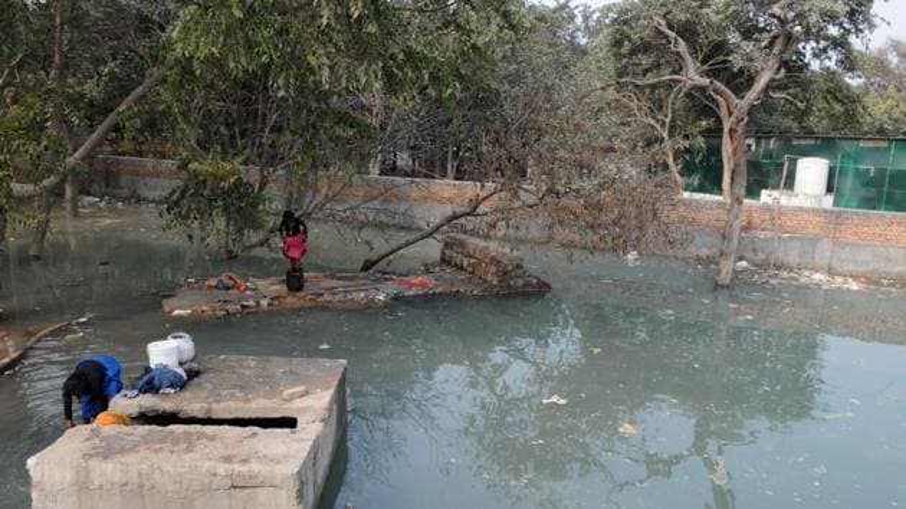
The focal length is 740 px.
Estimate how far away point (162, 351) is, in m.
5.680
